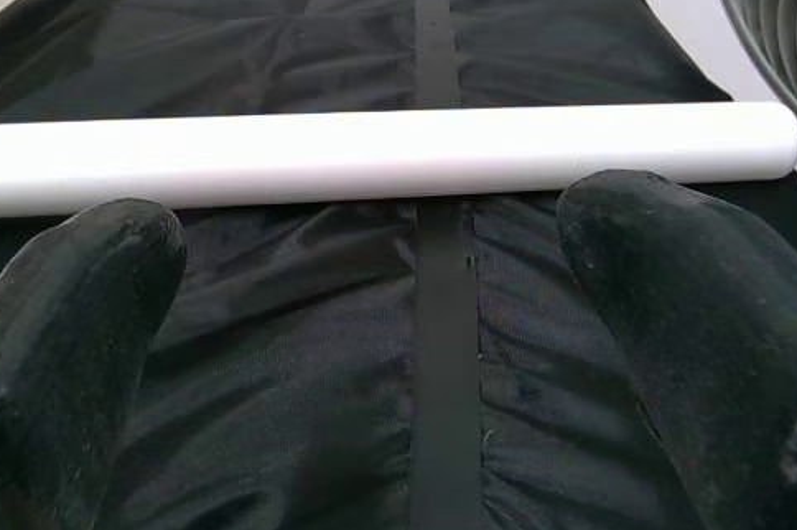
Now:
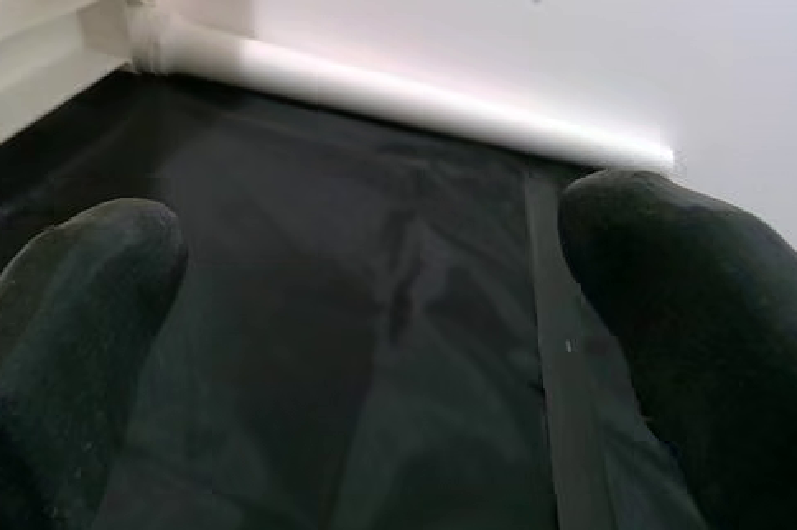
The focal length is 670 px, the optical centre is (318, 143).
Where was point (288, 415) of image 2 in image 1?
[273, 3]
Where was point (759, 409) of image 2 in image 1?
on the gripper
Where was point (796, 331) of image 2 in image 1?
on the gripper
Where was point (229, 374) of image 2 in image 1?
[238, 0]
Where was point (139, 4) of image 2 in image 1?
out of view
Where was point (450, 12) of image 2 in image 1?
out of view
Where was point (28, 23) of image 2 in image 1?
out of view
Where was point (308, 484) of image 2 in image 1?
[287, 15]
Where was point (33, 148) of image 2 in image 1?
out of view
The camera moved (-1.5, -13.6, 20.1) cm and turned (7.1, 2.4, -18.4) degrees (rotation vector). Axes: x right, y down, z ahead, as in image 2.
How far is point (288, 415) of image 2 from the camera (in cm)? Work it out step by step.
Same point in image 1: (273, 3)
Lens distortion: small
Without the rotation = (273, 3) rotated by (-7.1, -2.4, 18.4) degrees = (279, 75)
Parallax in y = 75 − 415 = -340 px
Pixels from centre = 75 − 143 = -68 px
Depth = (focal length × move down − pixels from centre × move ahead) / parallax = (670 × (-13.6) − (-68) × 20.1) / (-340) = (-9112 − (-1366.8)) / (-340) = -7745.2 / (-340) = 22.8 cm
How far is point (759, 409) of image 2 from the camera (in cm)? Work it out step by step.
Same point in image 1: it moves with the camera, so can't triangulate
Depth ≈ 6.2 cm
